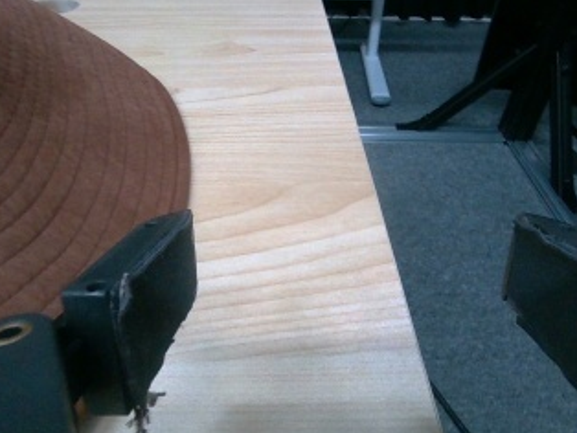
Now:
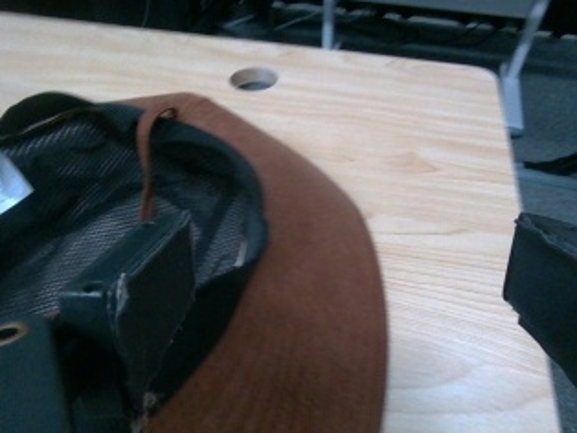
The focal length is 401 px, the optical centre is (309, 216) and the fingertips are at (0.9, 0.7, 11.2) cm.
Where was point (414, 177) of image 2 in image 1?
[229, 57]
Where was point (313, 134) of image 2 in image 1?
[118, 40]
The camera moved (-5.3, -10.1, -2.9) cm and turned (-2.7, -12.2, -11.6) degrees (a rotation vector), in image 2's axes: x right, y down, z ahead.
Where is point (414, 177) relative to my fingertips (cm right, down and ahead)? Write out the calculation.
Match in image 1: (229, 57)
Lens distortion: small
Corrected for the turn = (229, 57) rotated by (2.7, 12.2, 11.6) degrees = (350, 32)
Parallax in y = 32 - 177 = -145 px
Pixels from centre = 32 - 216 = -184 px
Depth = (focal length * move down - pixels from centre * move ahead) / parallax = (401 * (-10.1) - (-184) * (-2.9)) / (-145) = (-4050.1 - 533.6) / (-145) = -4583.7 / (-145) = 31.6 cm
Right of the camera = (x - centre x) * depth / focal length = (414 - 309) * 31.6 / 401 = 8.3 cm
Down from the camera = (y - centre y) * depth / focal length = (177 - 216) * 31.6 / 401 = -3.1 cm
From the fingertips = (right, down, depth) - fingertips = (8.3, -3.1, 31.6) - (0.9, 0.7, 11.2) = (7.4, -3.8, 20.4) cm
Between the fingers? no
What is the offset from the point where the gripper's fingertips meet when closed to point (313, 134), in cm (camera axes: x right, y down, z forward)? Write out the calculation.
Match in image 1: (118, 40)
Lens distortion: small
Corrected for the turn = (118, 40) rotated by (2.7, 12.2, 11.6) degrees = (249, 4)
Parallax in y = 4 - 134 = -130 px
Pixels from centre = 4 - 216 = -212 px
Depth = (focal length * move down - pixels from centre * move ahead) / parallax = (401 * (-10.1) - (-212) * (-2.9)) / (-130) = (-4050.1 - 614.8) / (-130) = -4664.9 / (-130) = 35.9 cm
Right of the camera = (x - centre x) * depth / focal length = (313 - 309) * 35.9 / 401 = 0.4 cm
Down from the camera = (y - centre y) * depth / focal length = (134 - 216) * 35.9 / 401 = -7.3 cm
From the fingertips = (right, down, depth) - fingertips = (0.4, -7.3, 35.9) - (0.9, 0.7, 11.2) = (-0.5, -8.0, 24.7) cm
Between the fingers? no
